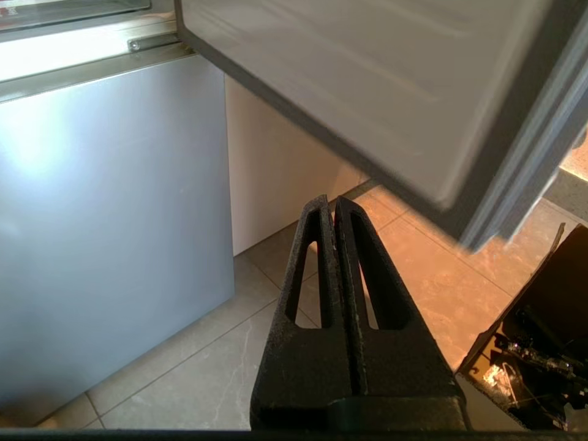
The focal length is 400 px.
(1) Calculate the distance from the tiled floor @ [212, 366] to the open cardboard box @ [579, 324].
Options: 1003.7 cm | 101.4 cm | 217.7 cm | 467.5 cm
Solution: 101.4 cm
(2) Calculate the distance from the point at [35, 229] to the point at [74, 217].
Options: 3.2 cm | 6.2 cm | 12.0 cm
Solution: 6.2 cm
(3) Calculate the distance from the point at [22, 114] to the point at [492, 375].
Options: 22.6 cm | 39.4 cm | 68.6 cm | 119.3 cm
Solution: 119.3 cm
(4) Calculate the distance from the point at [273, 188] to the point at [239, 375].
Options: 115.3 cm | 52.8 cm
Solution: 52.8 cm
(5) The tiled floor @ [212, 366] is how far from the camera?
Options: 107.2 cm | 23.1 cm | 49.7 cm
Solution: 107.2 cm
